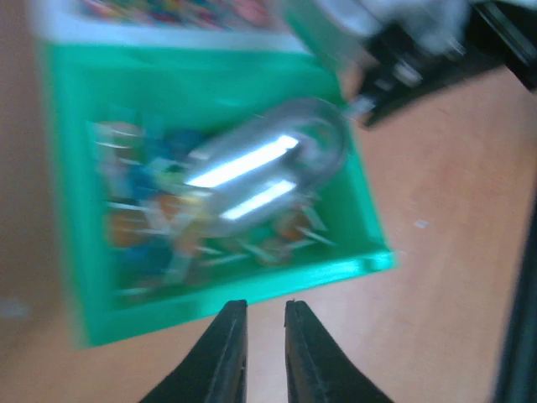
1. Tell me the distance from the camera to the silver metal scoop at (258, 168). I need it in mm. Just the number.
204
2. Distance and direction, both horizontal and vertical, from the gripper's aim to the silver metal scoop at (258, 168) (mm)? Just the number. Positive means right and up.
(-6, 5)
